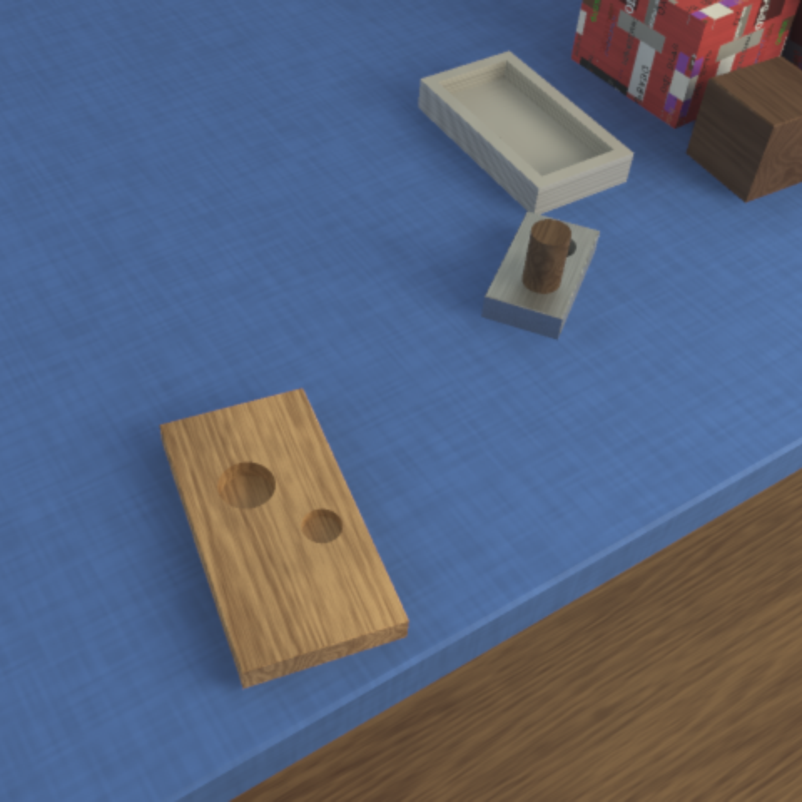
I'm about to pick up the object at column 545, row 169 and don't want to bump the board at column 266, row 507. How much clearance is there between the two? 7.2 inches.
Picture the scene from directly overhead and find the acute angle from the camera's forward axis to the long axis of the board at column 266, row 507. 26 degrees.
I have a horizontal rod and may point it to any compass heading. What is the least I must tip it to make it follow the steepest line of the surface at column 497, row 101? 0 degrees.
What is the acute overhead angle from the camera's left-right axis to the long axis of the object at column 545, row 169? 58 degrees.
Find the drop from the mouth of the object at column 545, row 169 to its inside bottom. 0.5 inches.
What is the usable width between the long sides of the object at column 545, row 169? 1.9 inches.
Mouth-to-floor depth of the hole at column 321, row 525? 0.2 inches.
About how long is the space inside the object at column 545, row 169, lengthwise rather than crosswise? 4.0 inches.
